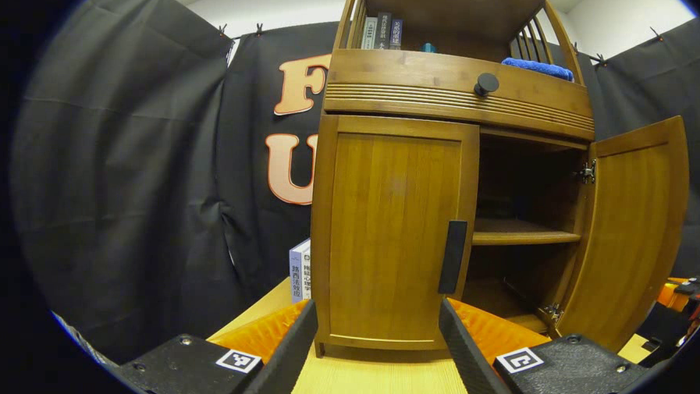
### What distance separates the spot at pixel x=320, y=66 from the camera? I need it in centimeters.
58.8

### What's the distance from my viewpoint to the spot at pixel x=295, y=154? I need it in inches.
24.9

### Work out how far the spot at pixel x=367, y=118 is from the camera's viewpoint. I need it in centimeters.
22.0

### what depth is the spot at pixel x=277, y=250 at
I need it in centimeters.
67.5

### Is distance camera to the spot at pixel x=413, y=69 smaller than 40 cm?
Yes

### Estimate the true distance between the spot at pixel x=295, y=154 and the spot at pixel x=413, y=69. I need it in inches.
18.7

